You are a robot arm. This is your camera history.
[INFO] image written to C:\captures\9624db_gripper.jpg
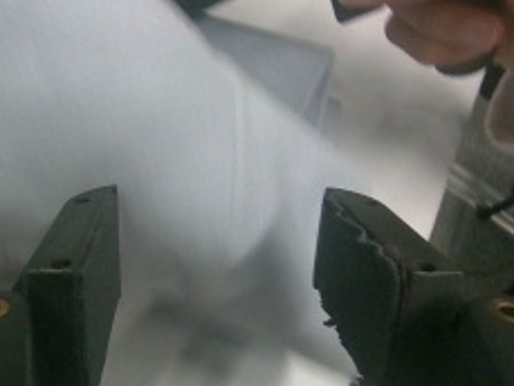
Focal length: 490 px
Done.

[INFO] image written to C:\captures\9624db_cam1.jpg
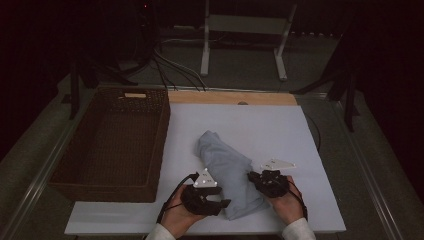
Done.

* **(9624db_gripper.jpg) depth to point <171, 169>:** 12.9 centimetres
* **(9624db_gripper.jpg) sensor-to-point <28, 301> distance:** 6.7 centimetres
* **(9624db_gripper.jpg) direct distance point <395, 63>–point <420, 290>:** 24.7 centimetres
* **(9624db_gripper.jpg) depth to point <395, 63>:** 30.0 centimetres
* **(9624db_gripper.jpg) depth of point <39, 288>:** 6.8 centimetres
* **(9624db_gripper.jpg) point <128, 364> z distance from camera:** 15.0 centimetres
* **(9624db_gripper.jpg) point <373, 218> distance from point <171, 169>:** 5.7 centimetres
